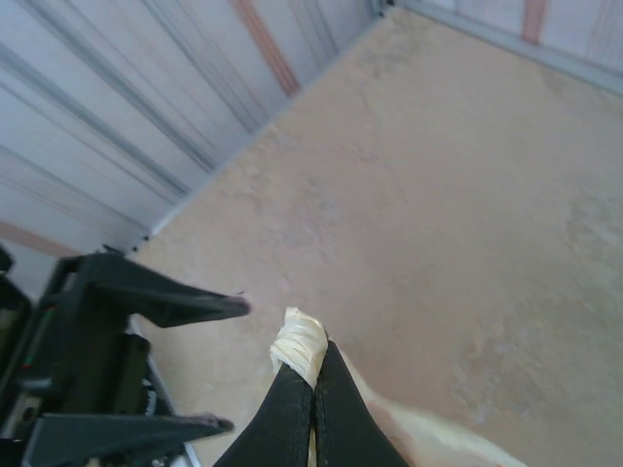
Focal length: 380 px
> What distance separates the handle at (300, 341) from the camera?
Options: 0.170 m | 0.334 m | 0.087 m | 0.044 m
0.087 m
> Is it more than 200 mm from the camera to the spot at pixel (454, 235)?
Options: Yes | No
Yes
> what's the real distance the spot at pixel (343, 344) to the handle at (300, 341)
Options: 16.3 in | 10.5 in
16.3 in
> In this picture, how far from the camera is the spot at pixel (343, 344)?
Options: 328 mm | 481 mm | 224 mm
481 mm
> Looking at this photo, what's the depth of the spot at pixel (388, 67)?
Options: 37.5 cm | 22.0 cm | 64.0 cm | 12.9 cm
64.0 cm
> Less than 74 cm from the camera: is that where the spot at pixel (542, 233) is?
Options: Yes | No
Yes
